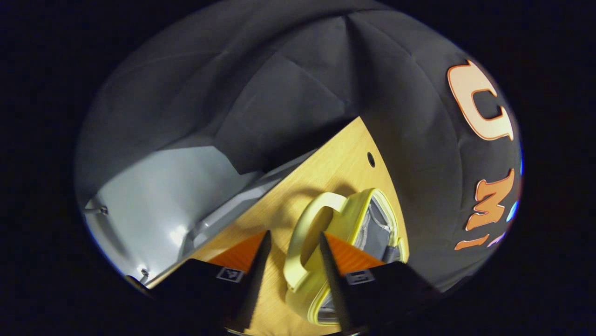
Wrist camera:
Relative to the camera, the suitcase @ (359, 219) sits at a depth of 168 millimeters.
The distance separating point (255, 252) and the suitcase @ (359, 219) is roughly 134 millimeters.
Out of point (332, 275) and point (310, 188), the one further from the camera is point (310, 188).
Point (375, 208) is at a depth of 272 millimeters.
Straight-line distance, point (366, 263) to point (310, 188): 163 millimeters.
The estimated distance from point (306, 215) to point (332, 275) is 88 millimeters.
Depth-wise, point (351, 246) exceeds point (366, 263) by 32 millimeters.
